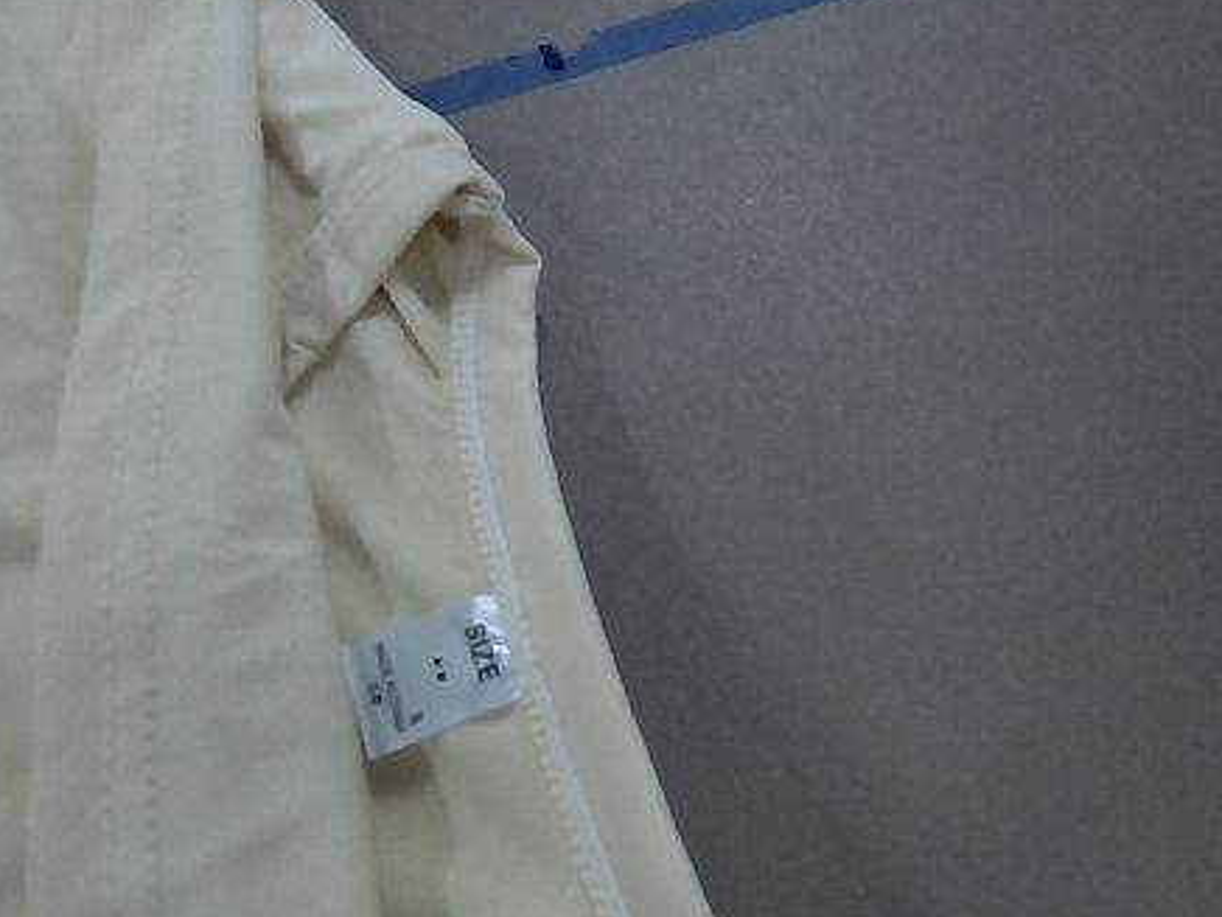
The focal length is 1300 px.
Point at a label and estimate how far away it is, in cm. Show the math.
Location: (430, 671)
Edges: (409, 620), (449, 727)
Apparent size = sqrt((449 - 409)**2 + (727 - 620)**2) = 114 px
Physical size ~ 1.8 cm
Depth = focal length * physical size / apparent size = 1300 * 1.8 / 114 = 20.5 cm
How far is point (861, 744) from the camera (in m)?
0.21
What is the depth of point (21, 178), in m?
0.24
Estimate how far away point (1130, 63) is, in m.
0.26
